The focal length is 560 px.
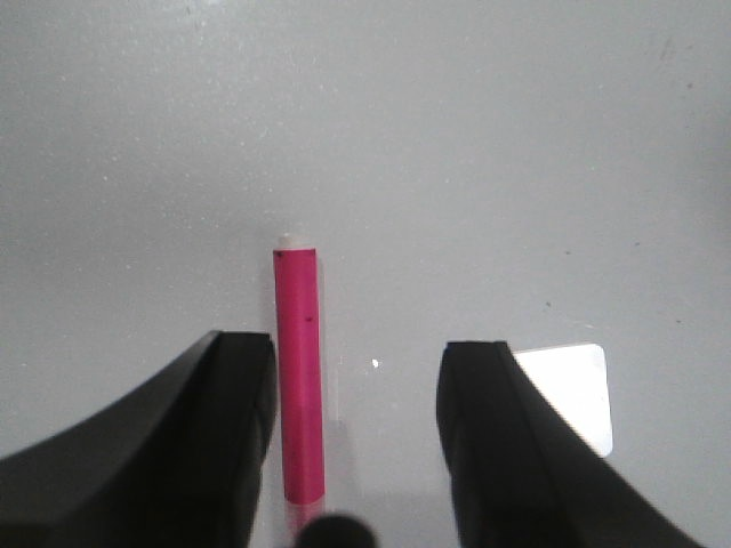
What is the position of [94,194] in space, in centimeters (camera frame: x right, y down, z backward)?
(-10.1, -2.0, -20.9)

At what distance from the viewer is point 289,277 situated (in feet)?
0.66

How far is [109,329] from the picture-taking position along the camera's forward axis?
210mm

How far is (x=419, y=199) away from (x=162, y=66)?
0.357 feet

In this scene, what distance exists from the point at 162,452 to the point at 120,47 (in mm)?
178

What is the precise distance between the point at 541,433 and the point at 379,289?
134mm

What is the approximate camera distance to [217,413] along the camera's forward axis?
9.1cm

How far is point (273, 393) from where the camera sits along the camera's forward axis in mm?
113

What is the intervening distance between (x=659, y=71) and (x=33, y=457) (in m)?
0.24

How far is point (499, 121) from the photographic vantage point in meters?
0.22

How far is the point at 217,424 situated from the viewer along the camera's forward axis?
0.09 metres

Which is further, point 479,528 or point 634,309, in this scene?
point 634,309

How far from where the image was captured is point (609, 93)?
225 millimetres

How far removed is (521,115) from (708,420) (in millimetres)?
146

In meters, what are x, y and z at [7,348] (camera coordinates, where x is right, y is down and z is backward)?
(-0.132, 0.037, -0.207)

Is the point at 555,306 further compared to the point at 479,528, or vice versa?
the point at 555,306

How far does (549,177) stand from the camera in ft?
0.73

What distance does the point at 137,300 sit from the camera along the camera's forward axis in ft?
0.69

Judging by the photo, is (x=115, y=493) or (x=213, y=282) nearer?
(x=115, y=493)

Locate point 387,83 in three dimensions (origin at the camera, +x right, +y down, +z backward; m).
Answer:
(0.008, -0.064, -0.217)

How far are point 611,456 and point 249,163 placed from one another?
0.18m
